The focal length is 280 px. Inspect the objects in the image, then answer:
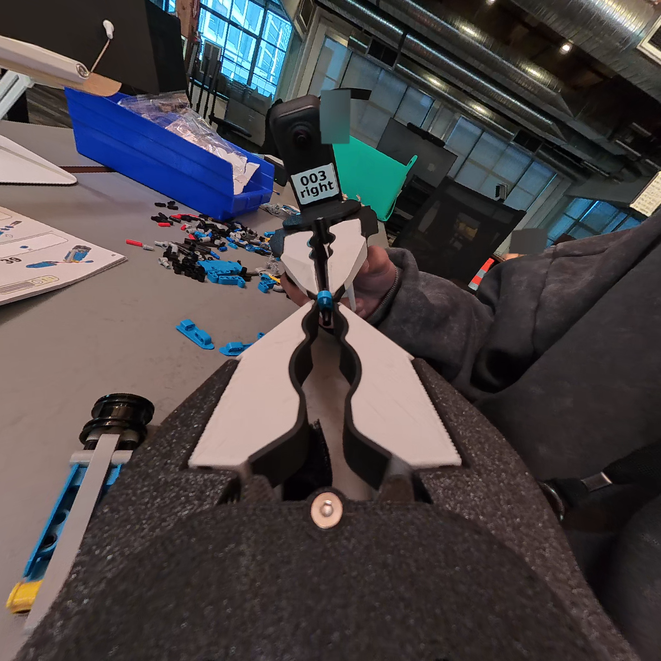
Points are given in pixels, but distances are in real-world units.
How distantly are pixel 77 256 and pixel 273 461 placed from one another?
33.1cm

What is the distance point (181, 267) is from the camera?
328 mm

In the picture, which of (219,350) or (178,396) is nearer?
(178,396)

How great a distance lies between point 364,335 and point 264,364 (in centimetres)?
3.9

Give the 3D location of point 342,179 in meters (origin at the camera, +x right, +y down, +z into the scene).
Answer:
(0.058, -0.721, 1.321)

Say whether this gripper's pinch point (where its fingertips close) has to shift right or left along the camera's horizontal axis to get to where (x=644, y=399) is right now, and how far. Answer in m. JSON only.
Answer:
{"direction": "right", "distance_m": 0.234}

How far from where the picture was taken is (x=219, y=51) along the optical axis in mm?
3040

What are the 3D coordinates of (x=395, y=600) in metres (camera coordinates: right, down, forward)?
(0.010, 0.040, 0.041)

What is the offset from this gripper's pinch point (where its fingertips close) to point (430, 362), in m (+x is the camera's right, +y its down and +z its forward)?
(0.130, 0.055, 0.208)

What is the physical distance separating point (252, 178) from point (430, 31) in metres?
5.38

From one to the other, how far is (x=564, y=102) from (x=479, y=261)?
4.63m

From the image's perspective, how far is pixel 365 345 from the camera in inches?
4.01

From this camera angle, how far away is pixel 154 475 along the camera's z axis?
6.1 cm

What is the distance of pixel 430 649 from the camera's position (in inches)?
1.47

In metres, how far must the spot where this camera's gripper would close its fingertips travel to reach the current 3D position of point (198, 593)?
0.12

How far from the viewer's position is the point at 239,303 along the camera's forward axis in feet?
1.09

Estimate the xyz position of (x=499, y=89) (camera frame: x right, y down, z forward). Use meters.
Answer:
(2.642, -3.765, 4.330)

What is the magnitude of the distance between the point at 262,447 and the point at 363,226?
18.3 centimetres

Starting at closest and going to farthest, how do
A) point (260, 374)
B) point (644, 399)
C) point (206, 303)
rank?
point (260, 374)
point (644, 399)
point (206, 303)

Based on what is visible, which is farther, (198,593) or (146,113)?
(146,113)

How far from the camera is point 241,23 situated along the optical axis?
4854 millimetres

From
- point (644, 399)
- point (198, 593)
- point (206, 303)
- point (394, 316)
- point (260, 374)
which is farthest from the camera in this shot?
point (394, 316)

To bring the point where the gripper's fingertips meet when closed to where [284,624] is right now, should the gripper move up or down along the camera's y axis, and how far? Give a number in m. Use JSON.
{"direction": "down", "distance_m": 0.056}

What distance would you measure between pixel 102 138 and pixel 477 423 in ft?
2.15

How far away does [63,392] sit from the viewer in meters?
0.18

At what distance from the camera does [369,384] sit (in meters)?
0.09
